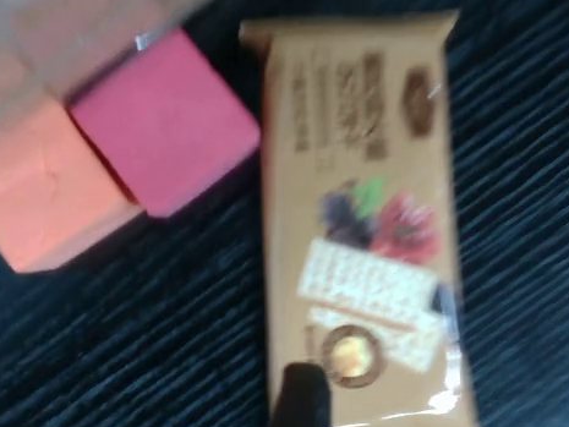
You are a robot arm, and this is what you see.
> How far would I have to move to get from the spot at pixel 394,198 to the spot at pixel 47,193 in a straight line?
1: 25.2 cm
2: 15.5 cm
3: 9.5 cm
3
> Does the gap between the lens and the pink cube located at 167,121 exceed 40 cm?
1: No
2: Yes
1
> Let me know the depth of the orange cube located at 39,182.
1: 32.2 cm
2: 12.1 cm
3: 19.7 cm
3
> Quick one: depth of the spot at pixel 47,193?
1: 32.8 cm
2: 19.7 cm
3: 54.7 cm
2
> Camera-to-spot at pixel 340,283 range?
1: 20.7 cm
2: 9.6 cm
3: 4.4 cm
1
